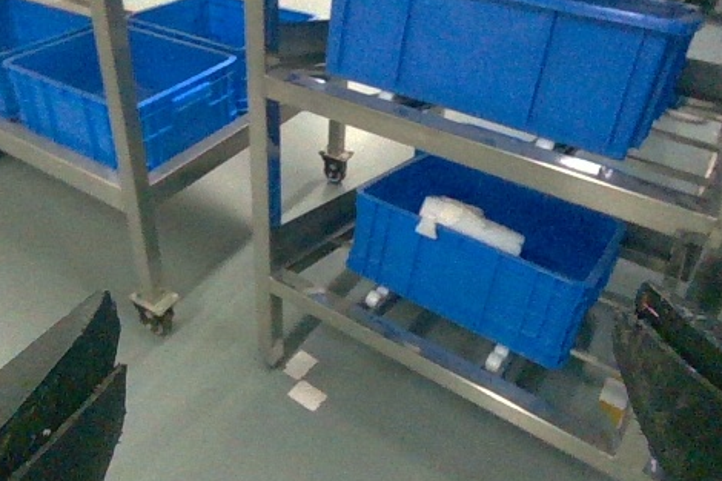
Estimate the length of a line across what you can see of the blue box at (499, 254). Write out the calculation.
Physical span ≈ 43.8 cm
Edges: (362, 186), (595, 301)
Span in pixels = sqrt((595 - 362)^2 + (301 - 186)^2) = 260 px
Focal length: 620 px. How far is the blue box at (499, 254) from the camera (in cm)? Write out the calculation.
Depth = focal length * physical span / span in pixels = 620 * 43.8 / 260 = 104.4 cm
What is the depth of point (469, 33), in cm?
80.6
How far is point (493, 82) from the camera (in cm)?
80.6
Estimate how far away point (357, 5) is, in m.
0.89
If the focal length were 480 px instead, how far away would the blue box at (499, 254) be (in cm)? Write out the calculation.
Depth = focal length * physical span / span in pixels = 480 * 43.8 / 260 = 80.9 cm
